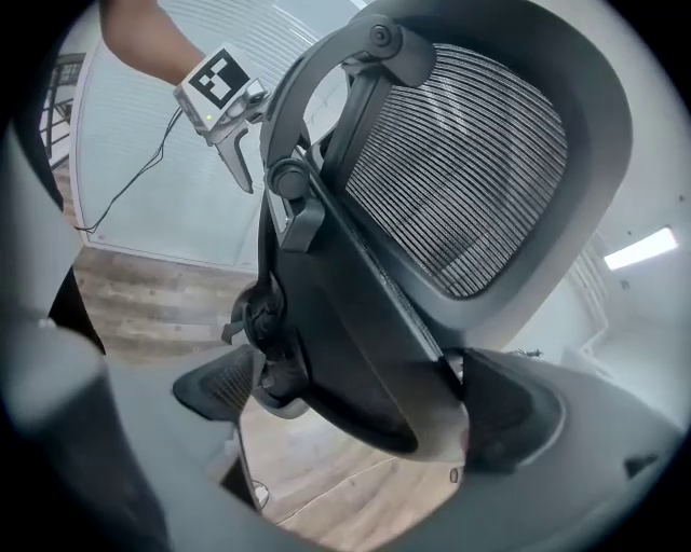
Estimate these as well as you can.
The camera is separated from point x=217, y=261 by ninety-six centimetres.
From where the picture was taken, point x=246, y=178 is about eighteen centimetres away.
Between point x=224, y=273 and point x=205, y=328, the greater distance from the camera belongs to point x=224, y=273.
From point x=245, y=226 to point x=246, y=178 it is eighty-nine centimetres.
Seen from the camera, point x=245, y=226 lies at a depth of ninety centimetres.
